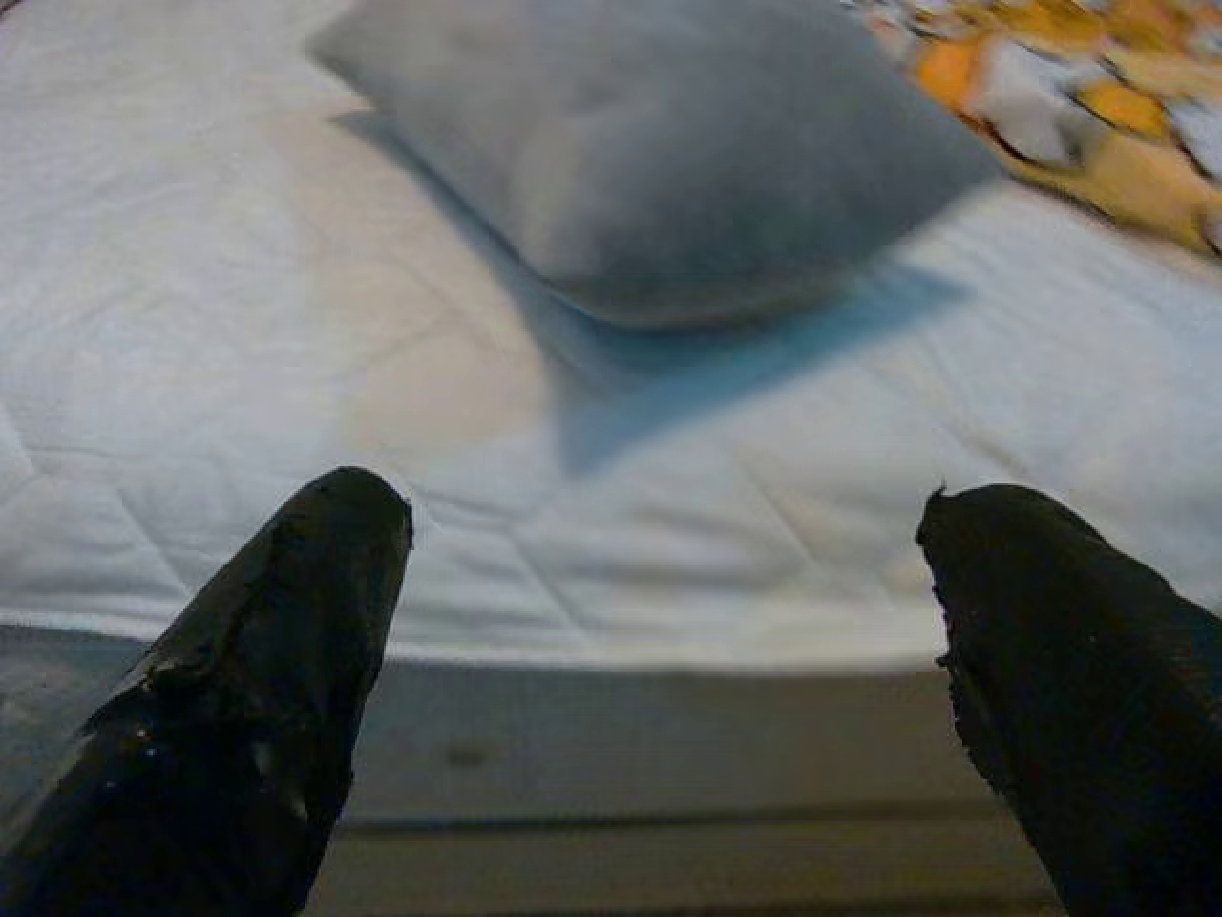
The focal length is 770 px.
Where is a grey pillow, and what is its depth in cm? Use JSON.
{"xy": [684, 161], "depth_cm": 30.7}
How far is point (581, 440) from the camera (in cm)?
37.7
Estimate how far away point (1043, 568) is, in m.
0.078
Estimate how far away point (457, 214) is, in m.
0.494
